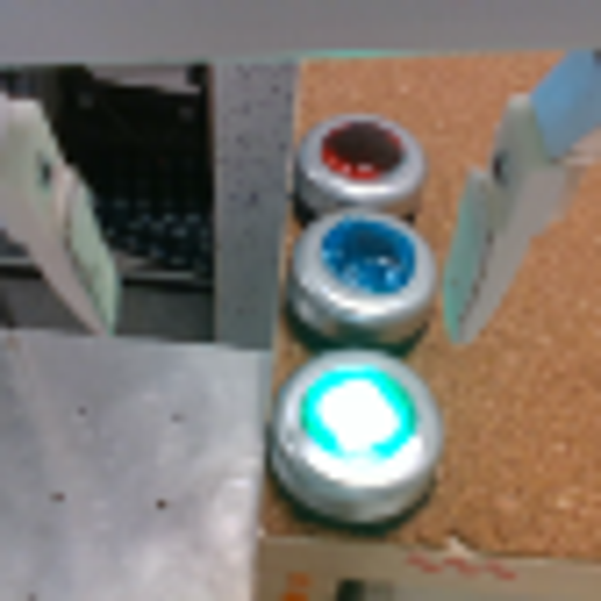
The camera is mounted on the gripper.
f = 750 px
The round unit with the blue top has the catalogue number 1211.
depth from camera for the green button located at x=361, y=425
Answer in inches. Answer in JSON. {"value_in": 11.3}
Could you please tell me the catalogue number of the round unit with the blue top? It is 1211.
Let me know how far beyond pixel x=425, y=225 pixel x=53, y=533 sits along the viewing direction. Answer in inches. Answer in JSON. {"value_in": 12.5}
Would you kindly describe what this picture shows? Three round silver units with red, blue and brightly lit green tops stand in a row on a brown speckled board, with two pale gripper fingers on either side and a metal surface at the lower left.
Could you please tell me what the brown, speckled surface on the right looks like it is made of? It looks like a sheet of cork or a similar cork-like board.
